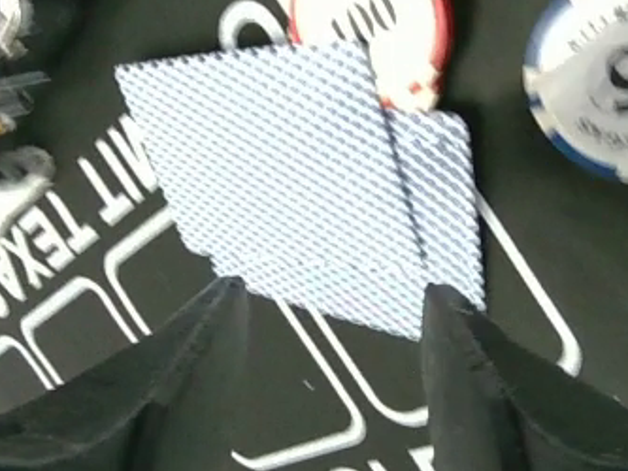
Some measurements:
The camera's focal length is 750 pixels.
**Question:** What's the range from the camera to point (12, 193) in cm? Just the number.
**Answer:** 27

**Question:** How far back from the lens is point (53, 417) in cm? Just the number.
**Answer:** 8

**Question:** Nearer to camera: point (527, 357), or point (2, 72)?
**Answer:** point (527, 357)

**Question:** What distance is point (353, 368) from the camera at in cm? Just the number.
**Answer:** 22

